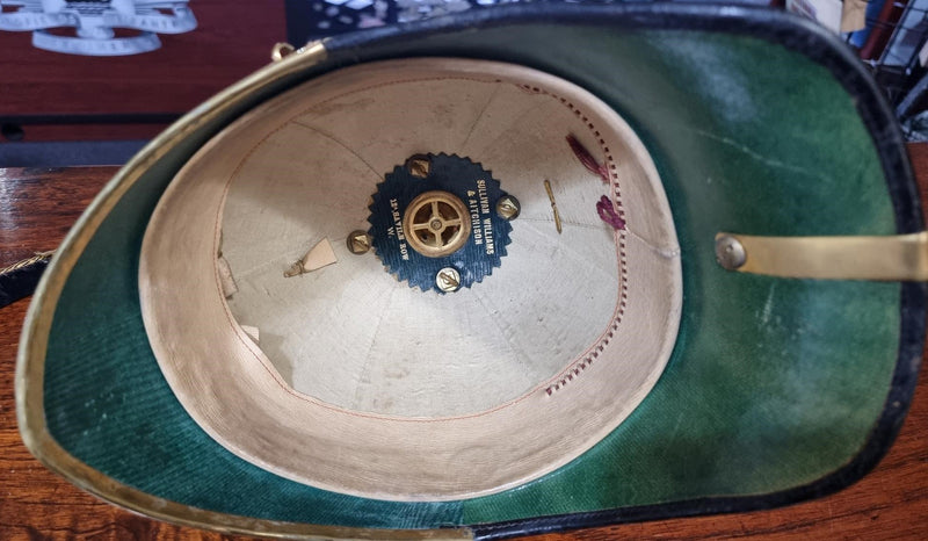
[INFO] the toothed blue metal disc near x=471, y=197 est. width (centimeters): 6.2
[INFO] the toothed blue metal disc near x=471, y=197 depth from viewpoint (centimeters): 46.2
